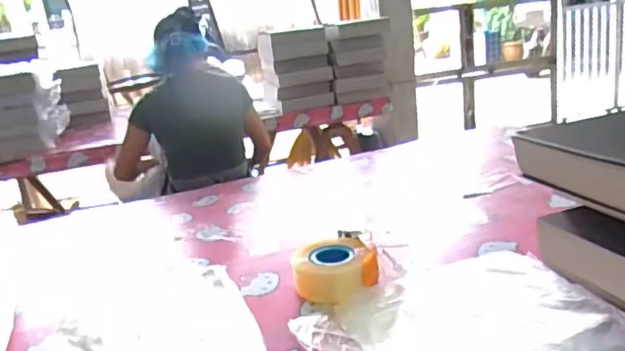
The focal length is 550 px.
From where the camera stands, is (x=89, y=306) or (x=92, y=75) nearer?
(x=89, y=306)

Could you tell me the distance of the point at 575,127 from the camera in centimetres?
149.2

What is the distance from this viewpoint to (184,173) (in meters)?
1.887

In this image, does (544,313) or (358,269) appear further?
(358,269)

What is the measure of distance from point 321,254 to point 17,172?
5.840 ft

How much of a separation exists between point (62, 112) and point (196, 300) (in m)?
1.846

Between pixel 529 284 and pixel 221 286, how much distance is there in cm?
46.3

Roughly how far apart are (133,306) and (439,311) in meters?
0.436

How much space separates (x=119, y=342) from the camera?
2.334ft

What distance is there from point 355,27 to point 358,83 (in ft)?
0.821

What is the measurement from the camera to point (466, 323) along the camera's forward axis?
71.2 cm

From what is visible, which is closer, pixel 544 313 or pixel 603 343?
pixel 603 343

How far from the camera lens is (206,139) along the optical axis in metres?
1.889

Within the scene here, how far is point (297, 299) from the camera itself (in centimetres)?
84.1

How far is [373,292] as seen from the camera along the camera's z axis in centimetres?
82.5

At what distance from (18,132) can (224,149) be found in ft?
2.898

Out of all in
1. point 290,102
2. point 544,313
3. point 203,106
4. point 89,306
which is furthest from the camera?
point 290,102

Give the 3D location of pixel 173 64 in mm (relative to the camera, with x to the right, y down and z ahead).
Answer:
(-474, -378, 1862)

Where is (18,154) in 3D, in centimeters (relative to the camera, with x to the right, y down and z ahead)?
(-116.5, -8.4, 216.3)

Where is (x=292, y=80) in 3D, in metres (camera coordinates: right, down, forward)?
(-0.087, -0.424, 2.432)

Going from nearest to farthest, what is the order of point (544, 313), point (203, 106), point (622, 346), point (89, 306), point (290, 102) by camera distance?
point (622, 346)
point (544, 313)
point (89, 306)
point (203, 106)
point (290, 102)

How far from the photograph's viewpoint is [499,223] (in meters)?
1.040

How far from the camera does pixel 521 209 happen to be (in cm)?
108.0
